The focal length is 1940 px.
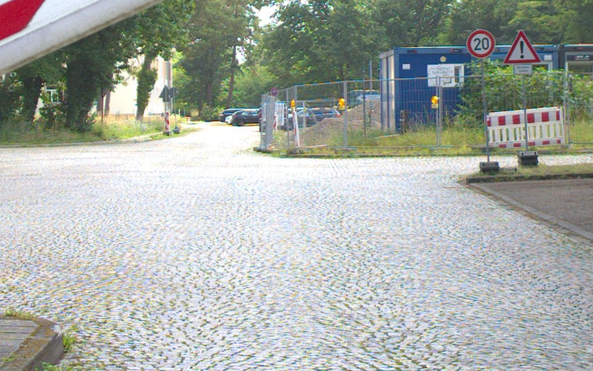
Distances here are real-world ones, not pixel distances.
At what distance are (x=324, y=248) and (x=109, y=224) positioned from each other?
400cm

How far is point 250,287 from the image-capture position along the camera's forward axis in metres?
16.4

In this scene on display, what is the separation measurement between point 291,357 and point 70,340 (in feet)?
5.10

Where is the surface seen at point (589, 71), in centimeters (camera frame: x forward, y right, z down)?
(5659, 852, -331)

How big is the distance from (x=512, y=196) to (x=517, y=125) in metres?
16.9

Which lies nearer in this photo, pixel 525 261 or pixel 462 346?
pixel 462 346

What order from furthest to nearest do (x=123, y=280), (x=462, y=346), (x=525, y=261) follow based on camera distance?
(x=525, y=261), (x=123, y=280), (x=462, y=346)

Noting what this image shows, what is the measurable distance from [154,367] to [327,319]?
3.07 metres

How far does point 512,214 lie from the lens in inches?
1136

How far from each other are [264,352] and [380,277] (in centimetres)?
574

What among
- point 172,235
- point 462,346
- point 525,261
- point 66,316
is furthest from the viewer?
point 172,235

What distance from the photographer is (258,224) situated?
81.1 ft

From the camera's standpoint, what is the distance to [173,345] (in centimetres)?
1227

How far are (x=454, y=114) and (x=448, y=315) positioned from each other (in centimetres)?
4314

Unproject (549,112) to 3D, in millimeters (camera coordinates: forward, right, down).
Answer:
(49973, 6490, -1864)

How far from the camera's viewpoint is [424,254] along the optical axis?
20.5m

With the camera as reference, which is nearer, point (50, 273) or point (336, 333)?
point (336, 333)

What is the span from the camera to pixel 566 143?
4976 centimetres

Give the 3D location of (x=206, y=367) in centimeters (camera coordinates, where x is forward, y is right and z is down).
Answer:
(1145, -53, 106)

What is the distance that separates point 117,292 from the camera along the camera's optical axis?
51.7 feet

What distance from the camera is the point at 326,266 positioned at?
61.2 feet

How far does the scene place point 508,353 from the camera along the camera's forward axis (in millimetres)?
12635

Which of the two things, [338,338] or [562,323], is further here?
[562,323]
